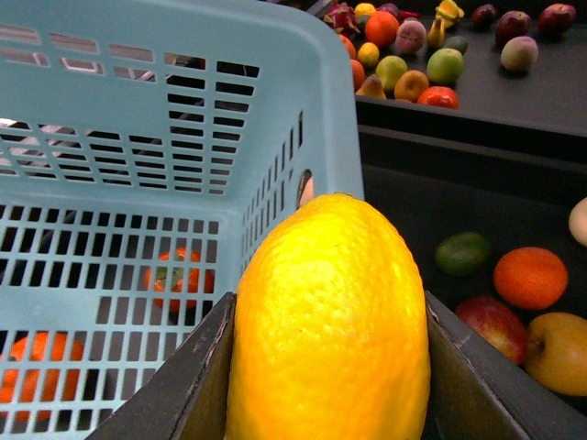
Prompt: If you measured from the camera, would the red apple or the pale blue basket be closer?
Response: The pale blue basket.

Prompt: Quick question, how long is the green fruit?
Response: About 7.6 centimetres.

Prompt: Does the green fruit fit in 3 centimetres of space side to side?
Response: No.

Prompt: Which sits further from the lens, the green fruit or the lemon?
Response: The green fruit.

